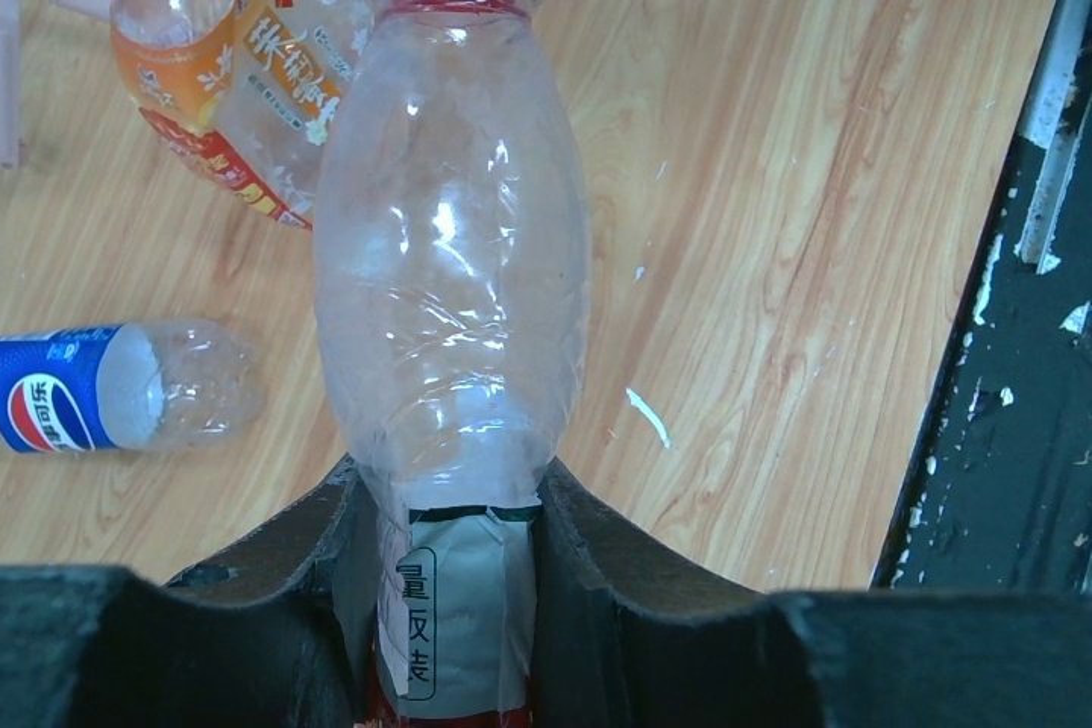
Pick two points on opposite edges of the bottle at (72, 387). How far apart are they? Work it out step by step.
Actual size ≈ 6.5 cm
Edges: (68, 329), (77, 451)
Size in the image = √((77 - 68)² + (451 - 329)²) = 122 px
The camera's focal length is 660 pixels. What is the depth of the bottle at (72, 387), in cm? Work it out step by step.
Depth = focal length · actual size / size in the image = 660 · 6.5 / 122 = 35.2 cm
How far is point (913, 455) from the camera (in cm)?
28.4
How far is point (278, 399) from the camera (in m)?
0.359
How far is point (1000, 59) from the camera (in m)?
0.302
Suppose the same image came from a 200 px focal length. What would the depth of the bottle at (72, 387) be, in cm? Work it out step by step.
Depth = focal length · actual size / size in the image = 200 · 6.5 / 122 = 10.7 cm
